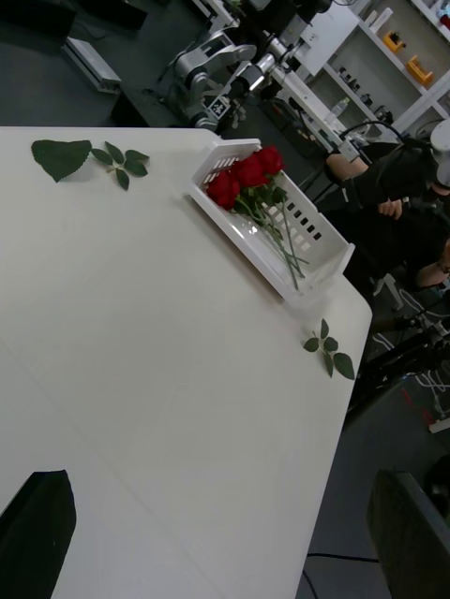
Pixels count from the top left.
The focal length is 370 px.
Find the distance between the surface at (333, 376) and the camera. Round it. That's 29 inches.
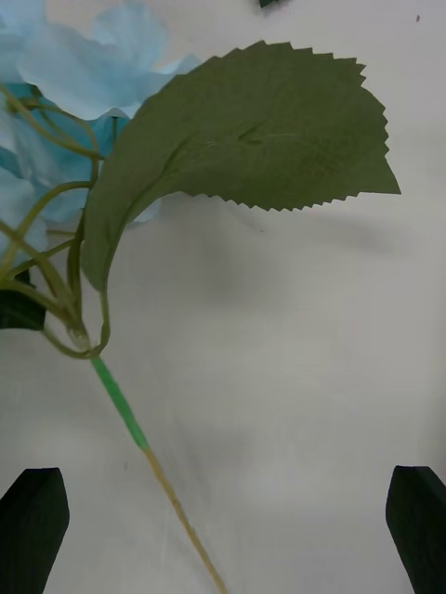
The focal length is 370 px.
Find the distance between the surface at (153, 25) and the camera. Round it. That's 6 inches.
